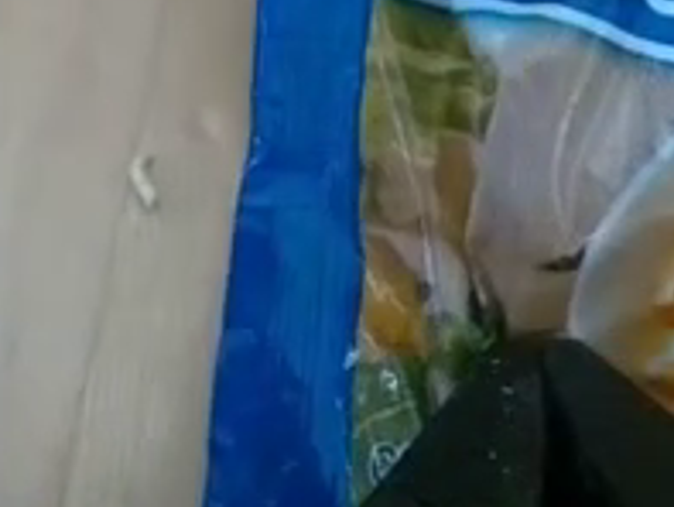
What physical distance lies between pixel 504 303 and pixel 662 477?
0.035 m

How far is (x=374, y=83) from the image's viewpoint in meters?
0.116

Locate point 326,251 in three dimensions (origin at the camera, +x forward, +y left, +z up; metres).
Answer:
(0.116, 0.001, 0.000)

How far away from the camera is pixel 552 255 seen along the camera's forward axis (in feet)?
0.344

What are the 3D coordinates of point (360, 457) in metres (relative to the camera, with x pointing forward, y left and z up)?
(0.110, -0.003, -0.020)

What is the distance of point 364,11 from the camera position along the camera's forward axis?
118 millimetres

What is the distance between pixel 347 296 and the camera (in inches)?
4.49

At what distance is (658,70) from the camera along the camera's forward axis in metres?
0.102

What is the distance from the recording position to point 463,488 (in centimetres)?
7.4

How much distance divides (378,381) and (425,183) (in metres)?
0.020

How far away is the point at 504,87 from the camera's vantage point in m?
0.105

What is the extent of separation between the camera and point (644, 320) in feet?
0.339

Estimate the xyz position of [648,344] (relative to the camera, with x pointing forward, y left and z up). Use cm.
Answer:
(10.3, -3.0, -0.9)

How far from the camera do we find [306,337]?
114mm
